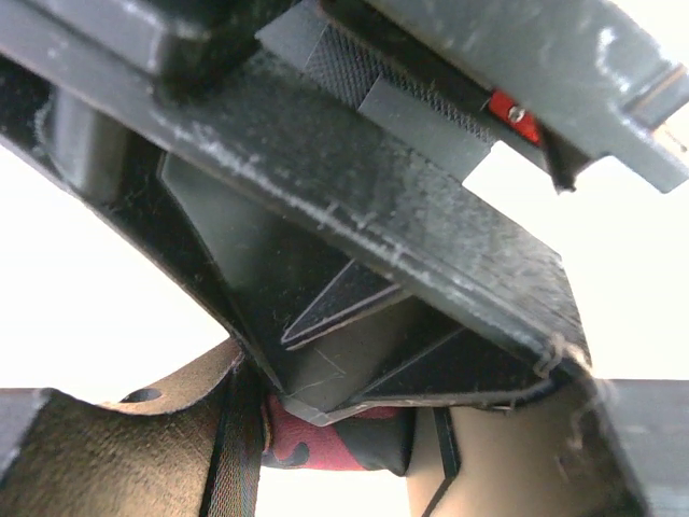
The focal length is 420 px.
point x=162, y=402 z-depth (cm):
6.9
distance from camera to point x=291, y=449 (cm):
11.4
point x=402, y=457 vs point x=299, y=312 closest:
point x=299, y=312
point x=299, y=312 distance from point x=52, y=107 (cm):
4.9
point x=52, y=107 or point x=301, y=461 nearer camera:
point x=52, y=107
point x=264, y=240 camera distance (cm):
6.8
